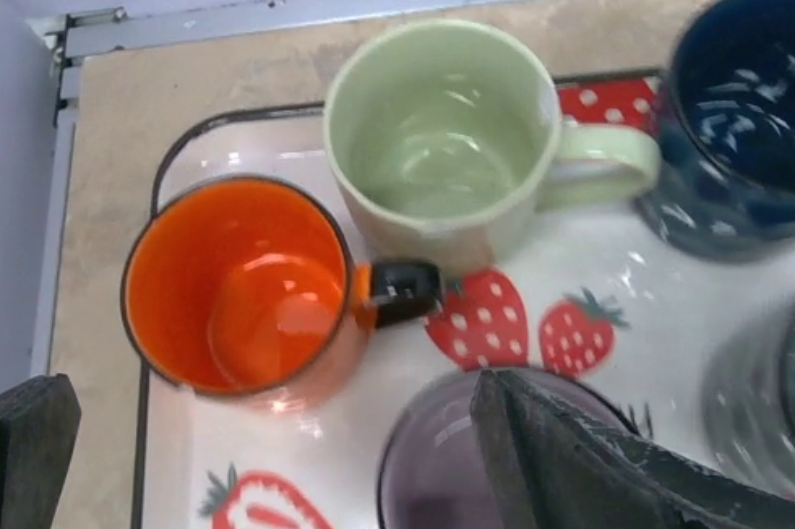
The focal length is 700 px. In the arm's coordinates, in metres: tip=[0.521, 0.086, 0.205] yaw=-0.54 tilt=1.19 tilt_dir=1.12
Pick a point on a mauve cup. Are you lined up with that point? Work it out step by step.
Mauve cup: at (438, 508)
Spot straight below the gripper: (376, 460)
Gap right in the picture ~ 0.029 m
Gap up in the picture ~ -0.022 m
Picture right, in the arm's axes = (cos(yaw), sin(yaw)) = (cos(-0.54), sin(-0.54)) = (0.858, -0.514)
Picture up, in the arm's axes = (-sin(yaw), cos(yaw)) = (0.514, 0.858)
Move = gap right * picture right + gap up * picture up = 0.029 * (0.858, -0.514) + (-0.022) * (0.514, 0.858) = (0.014, -0.034) m
New position = tip + move = (0.521, 0.086) + (0.014, -0.034) = (0.535, 0.052) m
Length of the move = sqrt(0.014**2 + (-0.034)**2) = 0.037 m
Lined up (within 0.02 m)? 0.037 >= 0.02, so no
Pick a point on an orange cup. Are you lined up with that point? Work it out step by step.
Orange cup: at (253, 305)
Spot straight below the gripper: (376, 460)
Gap right in the picture ~ -0.057 m
Gap up in the picture ~ 0.073 m
Picture right, in the arm's axes = (cos(yaw), sin(yaw)) = (cos(-0.54), sin(-0.54)) = (0.858, -0.514)
Picture up, in the arm's axes = (-sin(yaw), cos(yaw)) = (0.514, 0.858)
Move = gap right * picture right + gap up * picture up = -0.057 * (0.858, -0.514) + 0.073 * (0.514, 0.858) = (-0.011, 0.092) m
New position = tip + move = (0.521, 0.086) + (-0.011, 0.092) = (0.510, 0.178) m
Length of the move = sqrt((-0.011)**2 + 0.092**2) = 0.093 m
Lined up (within 0.02 m)? 0.093 >= 0.02, so no
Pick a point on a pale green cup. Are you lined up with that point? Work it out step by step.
Pale green cup: at (448, 130)
Spot straight below the gripper: (376, 460)
Gap right in the picture ~ 0.042 m
Gap up in the picture ~ 0.153 m
Picture right, in the arm's axes = (cos(yaw), sin(yaw)) = (cos(-0.54), sin(-0.54)) = (0.858, -0.514)
Picture up, in the arm's axes = (-sin(yaw), cos(yaw)) = (0.514, 0.858)
Move = gap right * picture right + gap up * picture up = 0.042 * (0.858, -0.514) + 0.153 * (0.514, 0.858) = (0.115, 0.110) m
New position = tip + move = (0.521, 0.086) + (0.115, 0.110) = (0.636, 0.196) m
Length of the move = sqrt(0.115**2 + 0.110**2) = 0.159 m
Lined up (within 0.02 m)? 0.159 >= 0.02, so no
